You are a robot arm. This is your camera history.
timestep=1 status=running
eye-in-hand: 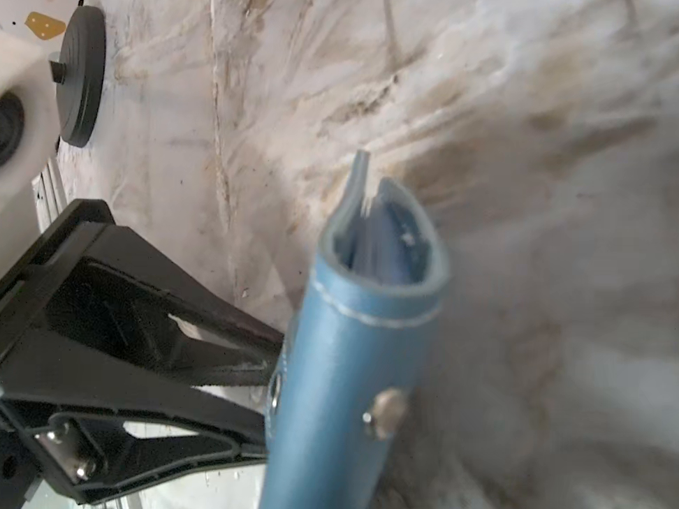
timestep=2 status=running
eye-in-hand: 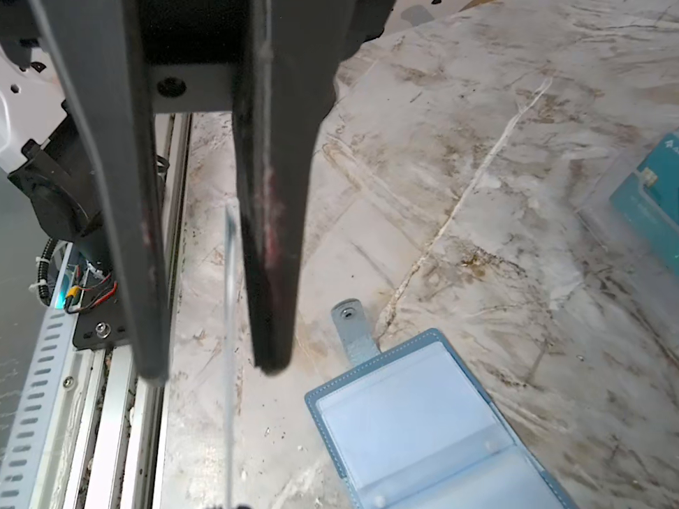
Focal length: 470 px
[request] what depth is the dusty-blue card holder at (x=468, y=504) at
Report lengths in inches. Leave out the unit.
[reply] 11.1
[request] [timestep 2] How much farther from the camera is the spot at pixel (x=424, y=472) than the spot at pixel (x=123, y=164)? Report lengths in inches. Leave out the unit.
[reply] 8.8
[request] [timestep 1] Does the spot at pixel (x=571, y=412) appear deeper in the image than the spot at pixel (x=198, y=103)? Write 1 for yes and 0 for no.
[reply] 0
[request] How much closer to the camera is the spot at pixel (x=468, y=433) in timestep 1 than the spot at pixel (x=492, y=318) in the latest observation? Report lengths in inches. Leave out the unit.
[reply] 9.5
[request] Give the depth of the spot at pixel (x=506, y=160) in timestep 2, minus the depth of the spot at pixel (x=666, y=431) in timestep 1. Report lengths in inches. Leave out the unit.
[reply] 13.8
